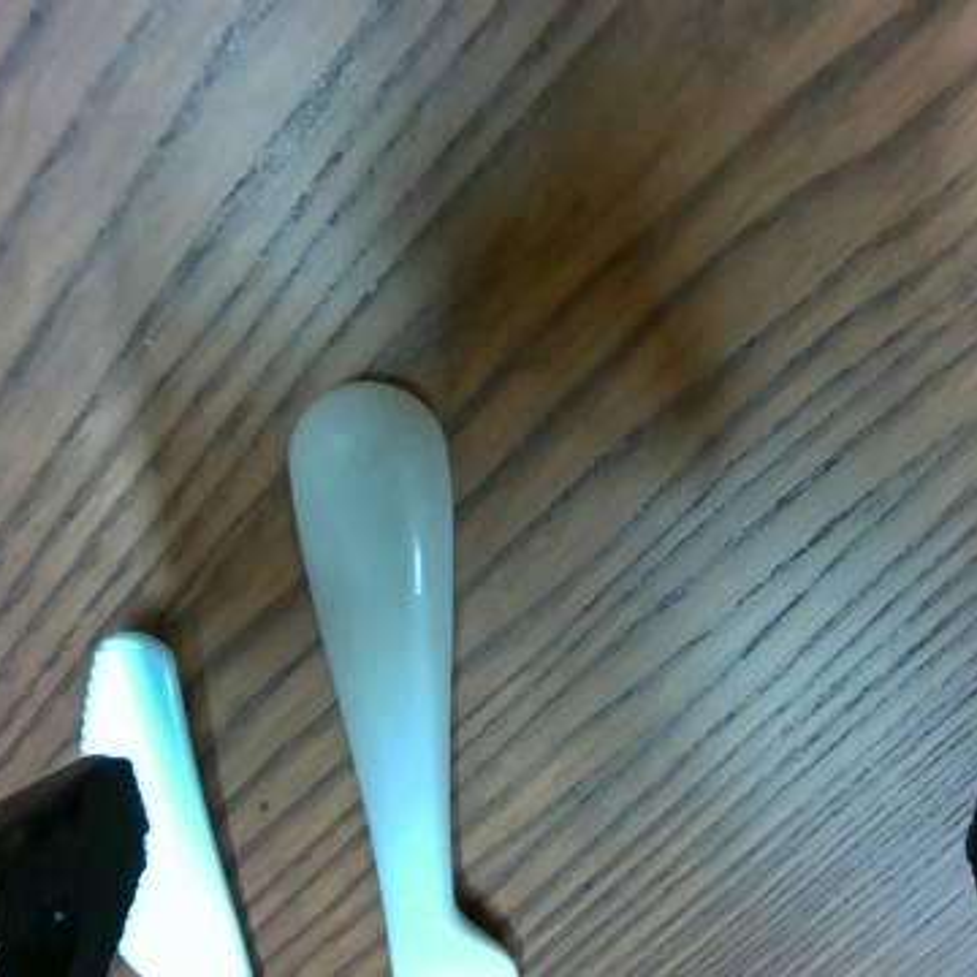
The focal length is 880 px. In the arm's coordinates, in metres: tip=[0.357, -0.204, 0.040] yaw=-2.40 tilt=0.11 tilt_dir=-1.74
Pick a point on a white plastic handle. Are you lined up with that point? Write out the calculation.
White plastic handle: at (373, 500)
Spot straight below the gripper: (518, 601)
Gap right in the image ≈ -0.021 m
Gap up in the image ≈ 0.020 m
Image right, in the arm's axes = (cos(yaw), sin(yaw)) = (cos(-2.40), sin(-2.40)) = (-0.737, -0.675)
Image up, in the arm's axes = (-sin(yaw), cos(yaw)) = (0.675, -0.737)
Move = gap right · image right + gap up · image up = -0.021 · (-0.737, -0.675) + 0.020 · (0.675, -0.737) = (0.029, -0.001) m
New position = tip + move = (0.357, -0.204) + (0.029, -0.001) = (0.386, -0.205) m
Length of the move = √(0.029² + (-0.001)²) = 0.029 m
Lined up (within 0.02 m)? 0.029 ≥ 0.02, so no
